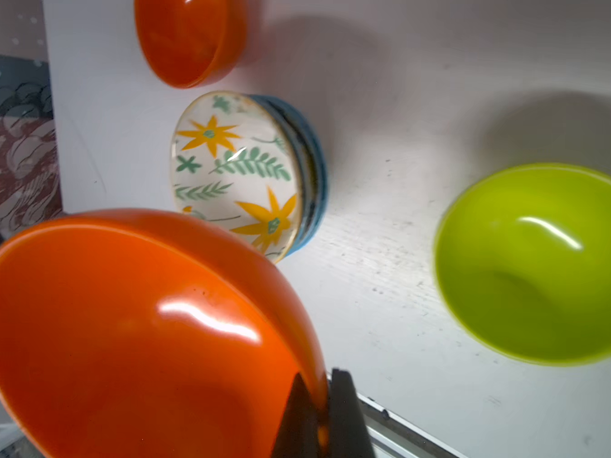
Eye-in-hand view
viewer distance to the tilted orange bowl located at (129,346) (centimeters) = 11.9
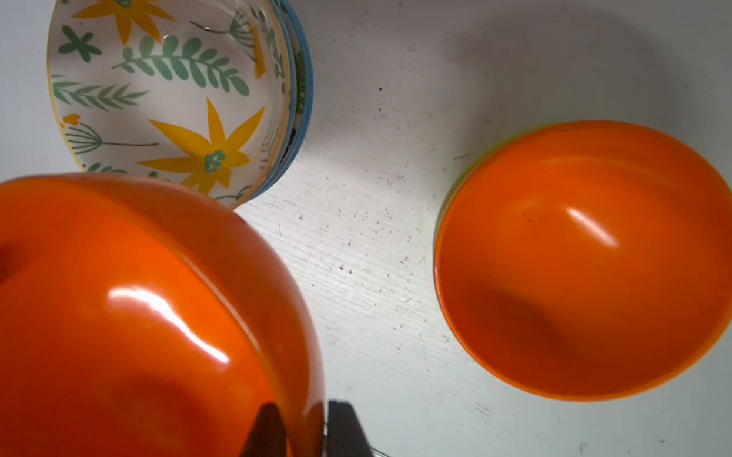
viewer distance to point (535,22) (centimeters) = 22.3
